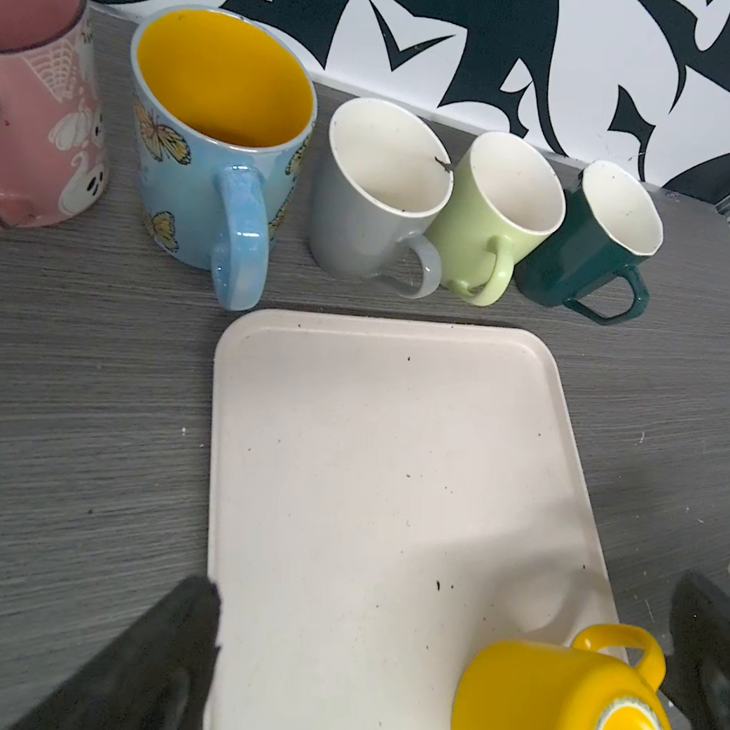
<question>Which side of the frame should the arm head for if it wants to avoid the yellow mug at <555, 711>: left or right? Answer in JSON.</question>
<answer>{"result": "left"}</answer>
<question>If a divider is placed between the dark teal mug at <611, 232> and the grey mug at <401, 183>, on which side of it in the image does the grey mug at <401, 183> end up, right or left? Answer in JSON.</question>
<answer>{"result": "left"}</answer>
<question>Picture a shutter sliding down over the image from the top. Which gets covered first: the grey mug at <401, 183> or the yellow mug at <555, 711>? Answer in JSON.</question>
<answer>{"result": "the grey mug"}</answer>
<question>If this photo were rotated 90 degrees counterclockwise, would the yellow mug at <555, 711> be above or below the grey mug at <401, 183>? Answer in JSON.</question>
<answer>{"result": "above"}</answer>
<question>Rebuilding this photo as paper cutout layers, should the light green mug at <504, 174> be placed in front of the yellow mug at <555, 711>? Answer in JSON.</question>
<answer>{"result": "no"}</answer>
